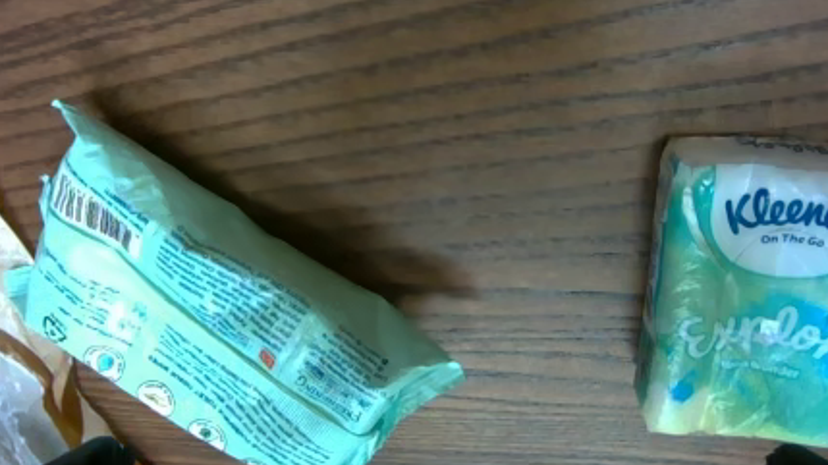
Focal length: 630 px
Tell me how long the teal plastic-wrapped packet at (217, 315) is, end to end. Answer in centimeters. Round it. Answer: close to 11 cm
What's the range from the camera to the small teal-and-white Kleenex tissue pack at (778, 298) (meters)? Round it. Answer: 0.14 m from the camera.
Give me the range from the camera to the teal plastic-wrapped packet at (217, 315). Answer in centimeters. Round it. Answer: Looks like 17 cm.
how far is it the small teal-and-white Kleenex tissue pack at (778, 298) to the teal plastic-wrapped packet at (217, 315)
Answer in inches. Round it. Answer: The distance is about 5 in.
